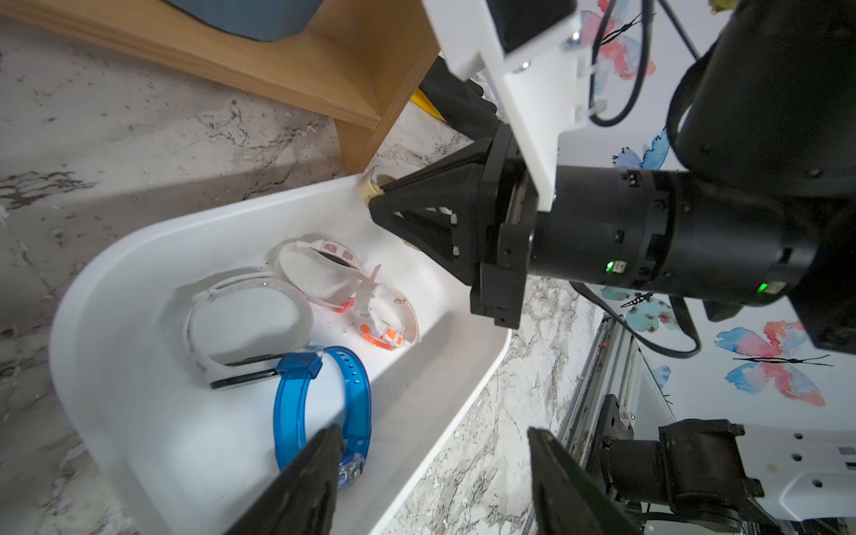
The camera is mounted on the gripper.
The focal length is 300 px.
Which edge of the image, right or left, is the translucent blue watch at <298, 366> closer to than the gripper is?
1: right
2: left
2
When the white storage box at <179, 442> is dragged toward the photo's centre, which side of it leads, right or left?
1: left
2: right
2
